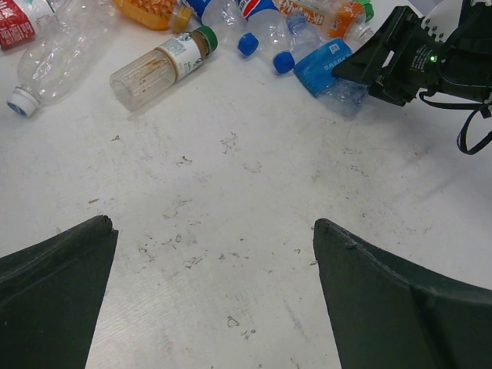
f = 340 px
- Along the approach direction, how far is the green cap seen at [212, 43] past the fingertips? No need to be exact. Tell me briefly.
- Around 40 centimeters to go.
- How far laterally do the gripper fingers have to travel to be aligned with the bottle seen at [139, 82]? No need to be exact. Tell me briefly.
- About 11 centimeters to the left, I think.
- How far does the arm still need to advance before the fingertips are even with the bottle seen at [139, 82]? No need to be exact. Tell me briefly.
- Roughly 30 centimeters ahead of the tips.
